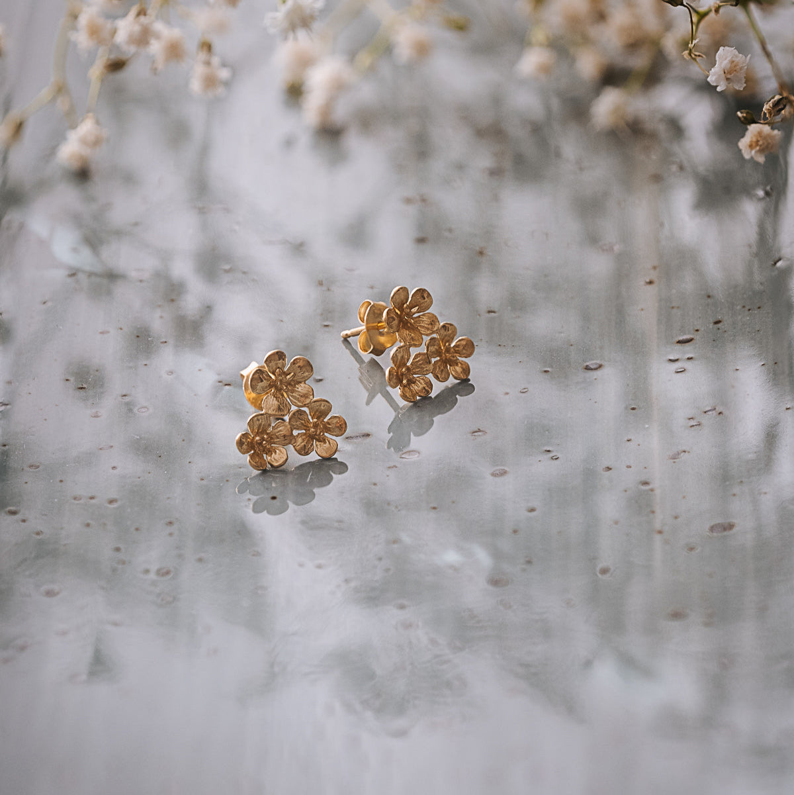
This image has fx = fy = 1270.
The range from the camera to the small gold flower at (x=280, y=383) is 12.4 cm.
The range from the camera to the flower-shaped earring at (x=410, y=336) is 13.1 cm.
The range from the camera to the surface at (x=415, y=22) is 16.8 cm.
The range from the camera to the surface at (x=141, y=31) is 14.3 cm.
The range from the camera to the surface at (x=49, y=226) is 14.4 cm.
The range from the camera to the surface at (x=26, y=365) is 12.9 cm.
